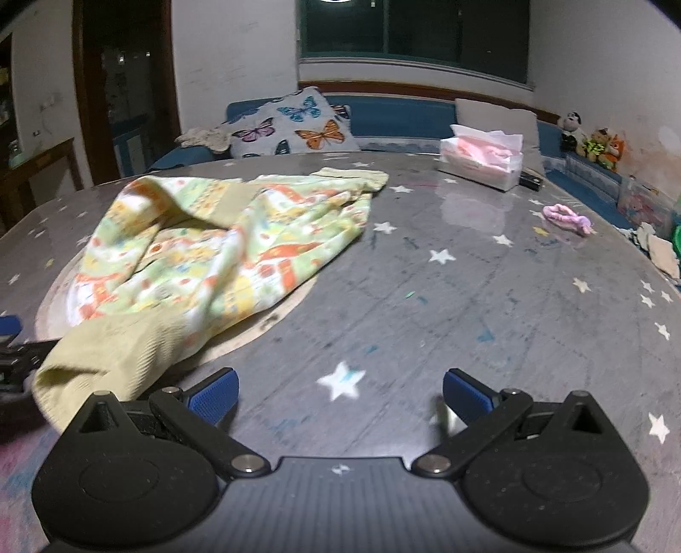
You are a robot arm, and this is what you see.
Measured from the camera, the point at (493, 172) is 0.41 m away.
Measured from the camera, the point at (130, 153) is 2.46 m away.
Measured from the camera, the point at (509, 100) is 2.10 m away.
